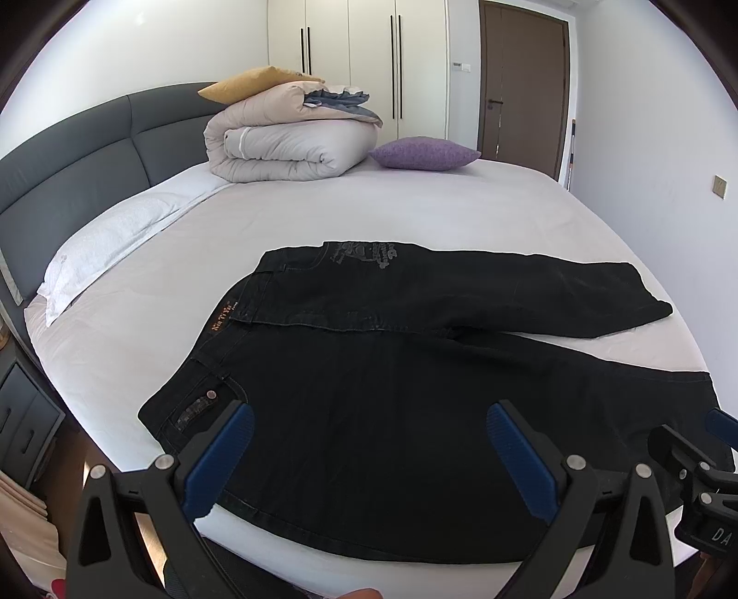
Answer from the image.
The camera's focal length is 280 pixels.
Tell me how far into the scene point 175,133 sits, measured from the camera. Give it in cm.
about 114.4 cm
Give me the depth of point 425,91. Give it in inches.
about 60.7 in
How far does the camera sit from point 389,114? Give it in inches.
about 67.0 in
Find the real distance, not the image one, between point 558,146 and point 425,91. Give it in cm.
about 139.0 cm
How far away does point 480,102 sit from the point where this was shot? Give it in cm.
about 182.0 cm
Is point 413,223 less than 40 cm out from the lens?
nope
